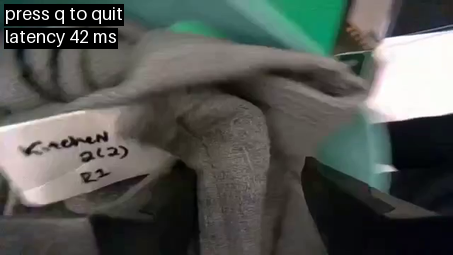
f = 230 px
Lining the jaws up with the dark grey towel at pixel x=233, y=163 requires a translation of 8 mm left and 13 mm up.
